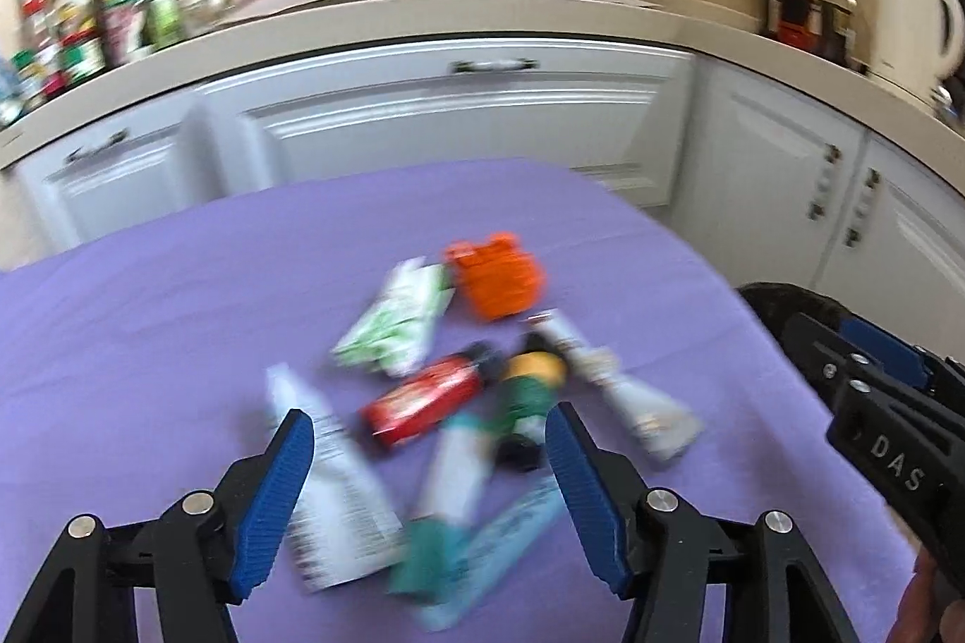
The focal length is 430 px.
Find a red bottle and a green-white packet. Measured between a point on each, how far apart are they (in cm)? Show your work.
Red bottle: at (456, 379), depth ≈ 18.6 cm
Green-white packet: at (393, 334), depth ≈ 20.5 cm
Offset across the image ≈ 3.4 cm
Depth offset = 20.5 - 18.6 = 1.9 cm
Distance = √(offset across the image² + depth offset²) = √(3.4² + 1.9²) = 3.9 cm
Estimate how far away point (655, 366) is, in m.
0.202
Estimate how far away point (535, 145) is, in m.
0.622
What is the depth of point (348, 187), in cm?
37.8
